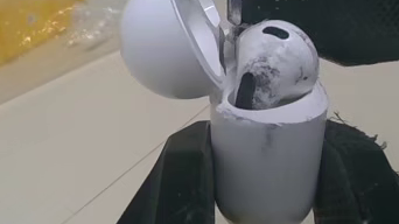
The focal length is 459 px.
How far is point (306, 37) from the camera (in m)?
0.08
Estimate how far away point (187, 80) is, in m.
0.07
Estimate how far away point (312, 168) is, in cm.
7.6
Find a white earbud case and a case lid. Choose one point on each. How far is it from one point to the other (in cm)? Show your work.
White earbud case: at (270, 166), depth ~ 7.3 cm
Case lid: at (168, 25), depth ~ 7.0 cm
Gap across the image ~ 2.7 cm
Depth gap = 7.3 - 7.0 = 0.3 cm
Straight-line distance = sqrt(gap across the image**2 + depth gap**2) = sqrt(2.7**2 + 0.3**2) = 2.7 cm
